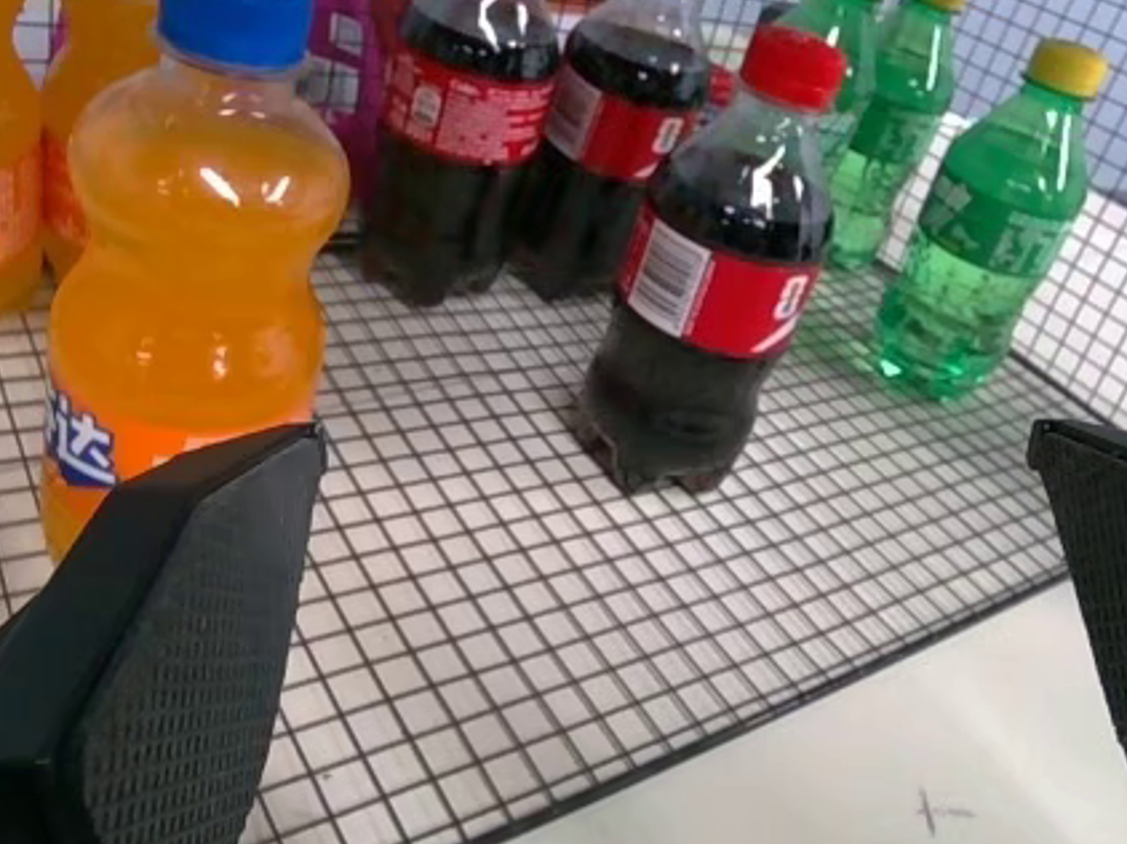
In pixel coordinates, is x of the cola bottle at (730, 239) minus x of the orange bottle at (206, 174) negative or positive?
Answer: positive
If the camera image were flipped horizontally, on which side of the cola bottle at (730, 239) would the orange bottle at (206, 174) appear, right or left?
Answer: right
